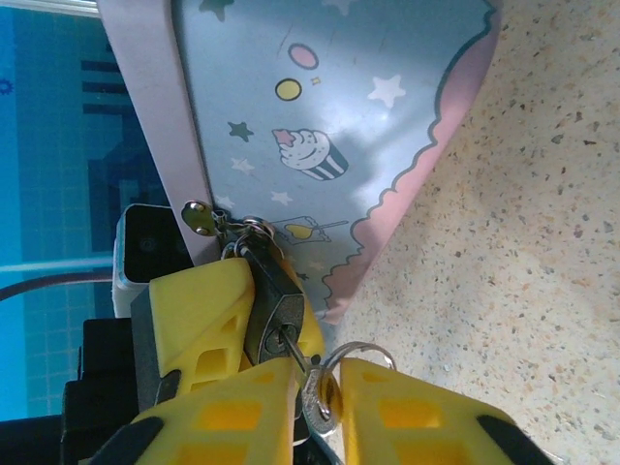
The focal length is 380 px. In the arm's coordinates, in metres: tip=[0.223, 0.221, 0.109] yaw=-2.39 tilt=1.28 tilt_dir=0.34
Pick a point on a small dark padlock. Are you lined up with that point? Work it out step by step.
Small dark padlock: pixel (274, 315)
Where the gripper would land, going straight down: (606, 332)
Offset right in the image ≈ -0.020 m
Offset up in the image ≈ 0.011 m
Image right, in the arm's axes = (cos(yaw), sin(yaw)) = (cos(-2.39), sin(-2.39)) = (-0.731, -0.683)
Image up, in the arm's axes = (-sin(yaw), cos(yaw)) = (0.683, -0.731)
Move = offset right × image right + offset up × image up = -0.020 × (-0.731, -0.683) + 0.011 × (0.683, -0.731) = (0.022, 0.006) m
New position = tip + move = (0.223, 0.221) + (0.022, 0.006) = (0.245, 0.227) m
Distance to move = √(0.022² + 0.006²) = 0.023 m
Lined up (within 0.02 m)? 0.023 ≥ 0.02, so no
